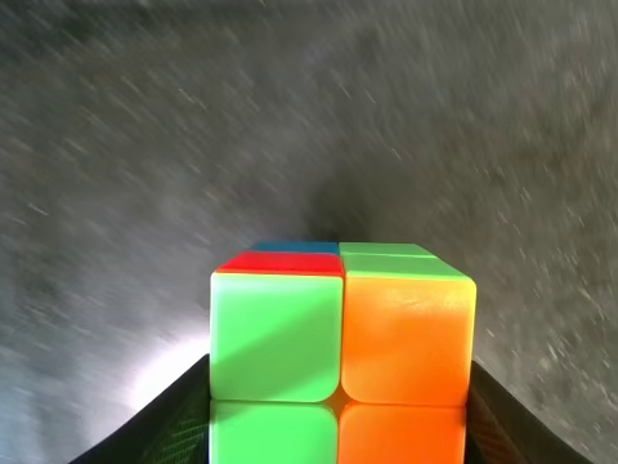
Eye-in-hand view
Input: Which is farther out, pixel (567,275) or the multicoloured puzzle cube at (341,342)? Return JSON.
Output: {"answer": "pixel (567,275)"}
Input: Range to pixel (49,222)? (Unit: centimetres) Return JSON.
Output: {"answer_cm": 18.2}
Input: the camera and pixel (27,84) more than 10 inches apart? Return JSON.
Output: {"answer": false}
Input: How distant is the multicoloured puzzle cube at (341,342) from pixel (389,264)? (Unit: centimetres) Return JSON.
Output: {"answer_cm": 2.2}
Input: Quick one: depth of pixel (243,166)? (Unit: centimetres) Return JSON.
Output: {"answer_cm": 18.1}
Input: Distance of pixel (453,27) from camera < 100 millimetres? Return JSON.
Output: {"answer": false}
